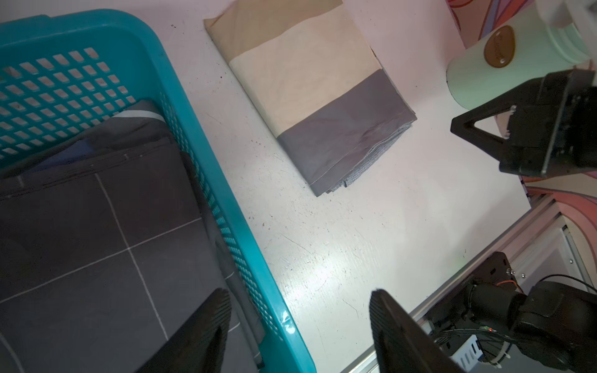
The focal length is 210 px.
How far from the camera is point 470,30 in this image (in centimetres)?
46.4

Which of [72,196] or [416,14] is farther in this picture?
[416,14]

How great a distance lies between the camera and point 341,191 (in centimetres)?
31.8

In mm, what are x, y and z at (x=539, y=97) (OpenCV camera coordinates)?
(182, -61, 157)

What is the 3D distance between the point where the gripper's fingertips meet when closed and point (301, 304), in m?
0.216

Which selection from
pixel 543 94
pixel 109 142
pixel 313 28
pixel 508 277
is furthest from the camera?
pixel 508 277

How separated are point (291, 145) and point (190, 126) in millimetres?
152

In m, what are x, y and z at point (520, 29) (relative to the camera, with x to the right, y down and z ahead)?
(0.316, -0.206, 0.297)

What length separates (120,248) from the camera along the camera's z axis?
0.586 ft

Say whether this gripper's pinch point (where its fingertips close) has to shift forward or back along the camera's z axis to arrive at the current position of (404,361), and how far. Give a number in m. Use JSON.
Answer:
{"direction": "back", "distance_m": 0.028}

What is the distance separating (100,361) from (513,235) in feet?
2.059

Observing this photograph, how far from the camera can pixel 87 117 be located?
216 mm

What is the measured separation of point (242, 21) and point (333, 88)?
0.159 meters

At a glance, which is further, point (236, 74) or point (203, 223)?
point (236, 74)

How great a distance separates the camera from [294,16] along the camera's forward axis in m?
0.324

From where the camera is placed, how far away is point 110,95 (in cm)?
20.9

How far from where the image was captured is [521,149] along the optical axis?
0.530 feet

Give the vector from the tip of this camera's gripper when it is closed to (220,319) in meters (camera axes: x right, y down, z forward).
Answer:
(-0.034, 0.005, -0.005)

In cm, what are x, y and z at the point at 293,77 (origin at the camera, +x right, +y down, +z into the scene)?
(-0.8, -14.9, 31.3)

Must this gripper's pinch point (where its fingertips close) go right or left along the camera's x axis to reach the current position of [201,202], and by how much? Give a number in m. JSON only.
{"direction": "left", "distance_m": 0.098}

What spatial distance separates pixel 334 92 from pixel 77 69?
291 mm

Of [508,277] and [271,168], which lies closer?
[271,168]

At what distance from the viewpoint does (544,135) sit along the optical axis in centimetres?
15.3

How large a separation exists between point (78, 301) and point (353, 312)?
0.991 feet

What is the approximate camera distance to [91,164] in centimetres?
17.8

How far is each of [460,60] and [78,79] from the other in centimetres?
54.1

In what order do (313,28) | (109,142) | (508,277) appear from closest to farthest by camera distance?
(109,142), (313,28), (508,277)
